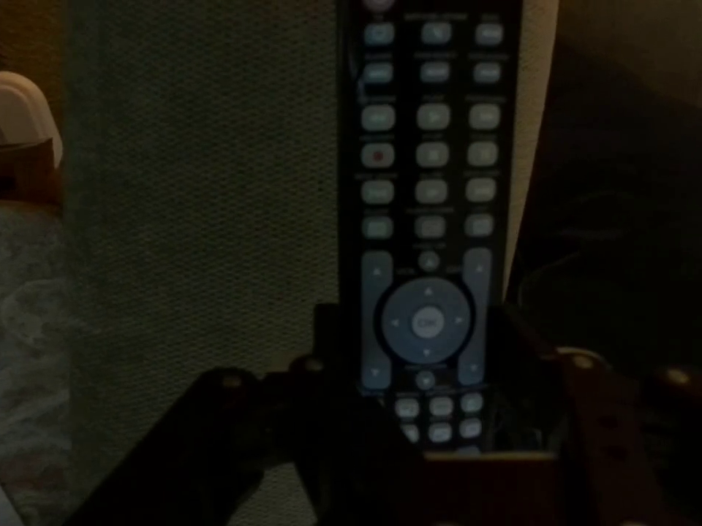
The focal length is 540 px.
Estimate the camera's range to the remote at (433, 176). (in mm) ~144mm.
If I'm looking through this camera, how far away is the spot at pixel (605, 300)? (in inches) ~13.2in.
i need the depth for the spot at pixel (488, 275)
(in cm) ~15.2cm.
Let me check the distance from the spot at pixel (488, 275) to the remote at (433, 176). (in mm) ~32mm.
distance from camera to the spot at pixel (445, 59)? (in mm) ~139mm.
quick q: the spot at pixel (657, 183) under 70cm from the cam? Yes.
